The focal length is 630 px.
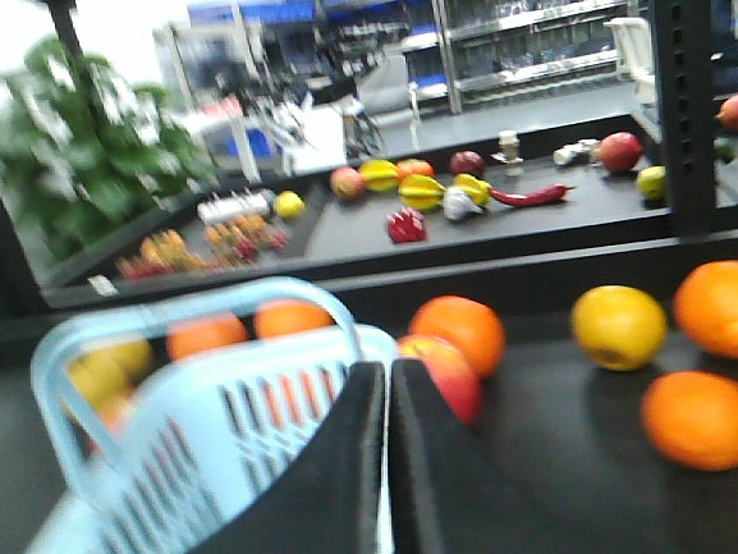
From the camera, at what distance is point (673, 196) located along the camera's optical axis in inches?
29.85

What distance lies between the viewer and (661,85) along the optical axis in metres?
0.708

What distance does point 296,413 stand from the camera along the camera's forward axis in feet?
1.699

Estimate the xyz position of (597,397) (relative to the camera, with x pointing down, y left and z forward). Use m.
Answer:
(0.117, -0.221, 0.621)

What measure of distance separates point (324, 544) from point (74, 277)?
135.4 cm

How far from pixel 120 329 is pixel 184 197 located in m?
1.389

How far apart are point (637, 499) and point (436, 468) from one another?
0.471 meters

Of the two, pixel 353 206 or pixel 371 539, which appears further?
pixel 353 206

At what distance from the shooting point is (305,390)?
514 millimetres

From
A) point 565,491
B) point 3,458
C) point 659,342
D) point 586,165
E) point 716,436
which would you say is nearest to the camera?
point 716,436

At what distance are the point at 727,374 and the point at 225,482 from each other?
46.3 centimetres

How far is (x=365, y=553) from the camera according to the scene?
6.4 cm

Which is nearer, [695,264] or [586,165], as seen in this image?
[695,264]

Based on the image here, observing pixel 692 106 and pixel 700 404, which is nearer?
pixel 700 404

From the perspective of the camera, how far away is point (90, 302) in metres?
1.093

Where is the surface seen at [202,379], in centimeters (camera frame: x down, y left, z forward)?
(8.2, 13.3, 51.8)

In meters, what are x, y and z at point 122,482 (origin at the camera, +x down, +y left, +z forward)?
(0.133, 0.160, 0.426)

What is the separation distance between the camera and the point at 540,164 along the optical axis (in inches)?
58.05

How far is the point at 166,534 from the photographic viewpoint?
0.462 m

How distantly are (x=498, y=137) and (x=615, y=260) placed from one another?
79.8 cm

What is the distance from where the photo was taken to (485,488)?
0.077 m

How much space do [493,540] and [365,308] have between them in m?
0.798

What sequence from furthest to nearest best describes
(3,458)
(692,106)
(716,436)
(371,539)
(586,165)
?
(586,165), (3,458), (692,106), (716,436), (371,539)
